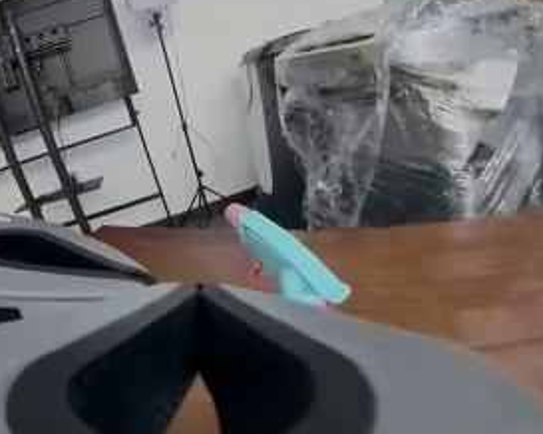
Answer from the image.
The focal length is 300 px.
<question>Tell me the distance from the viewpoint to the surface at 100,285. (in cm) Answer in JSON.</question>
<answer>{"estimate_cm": 11.6}</answer>
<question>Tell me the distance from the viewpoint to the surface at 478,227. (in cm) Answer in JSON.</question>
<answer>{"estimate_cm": 42.9}</answer>
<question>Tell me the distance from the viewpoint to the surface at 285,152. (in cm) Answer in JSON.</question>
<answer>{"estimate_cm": 141.1}</answer>
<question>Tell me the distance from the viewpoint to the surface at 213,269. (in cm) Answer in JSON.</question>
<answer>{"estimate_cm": 47.3}</answer>
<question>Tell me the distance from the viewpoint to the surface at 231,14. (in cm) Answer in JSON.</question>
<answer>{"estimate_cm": 145.4}</answer>
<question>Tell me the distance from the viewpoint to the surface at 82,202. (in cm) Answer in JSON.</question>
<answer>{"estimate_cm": 144.0}</answer>
